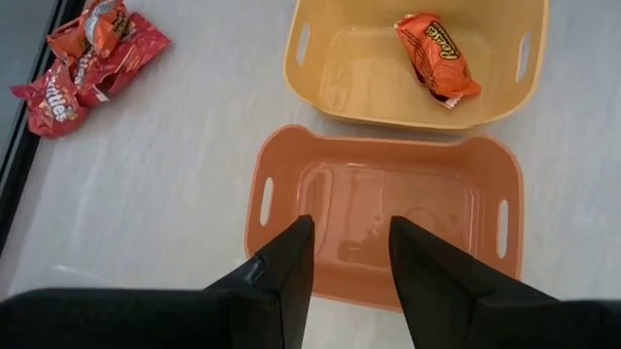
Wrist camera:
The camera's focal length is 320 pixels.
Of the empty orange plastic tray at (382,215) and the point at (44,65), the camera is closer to the empty orange plastic tray at (382,215).
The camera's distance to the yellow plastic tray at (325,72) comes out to 10.3 inches.
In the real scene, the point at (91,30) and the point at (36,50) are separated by 4.6 inches, point to point.
